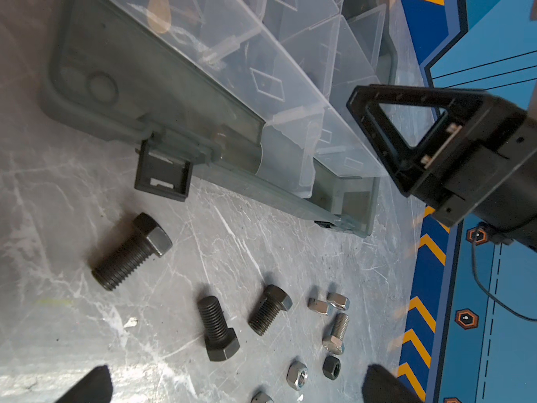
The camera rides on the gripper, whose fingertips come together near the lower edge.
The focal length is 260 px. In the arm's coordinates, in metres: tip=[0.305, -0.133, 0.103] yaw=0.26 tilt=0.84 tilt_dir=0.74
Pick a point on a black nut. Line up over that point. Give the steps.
Black nut: pixel (330, 368)
Where the gripper would land: (128, 309)
Offset right in the picture ≈ 0.253 m
Offset up in the picture ≈ -0.146 m
Picture right, in the arm's axes = (cos(yaw), sin(yaw)) = (cos(0.26), sin(0.26)) = (0.966, 0.257)
Picture up, in the arm's axes = (-sin(yaw), cos(yaw)) = (-0.257, 0.966)
Move = offset right × picture right + offset up × picture up = 0.253 × (0.966, 0.257) + (-0.146) × (-0.257, 0.966) = (0.282, -0.076) m
Target = tip + move = (0.305, -0.133) + (0.282, -0.076) = (0.587, -0.209) m
Length of the move = √(0.282² + (-0.076)²) = 0.292 m
Lined up before moving (within 0.02 m)? 0.292 ≥ 0.02, so no
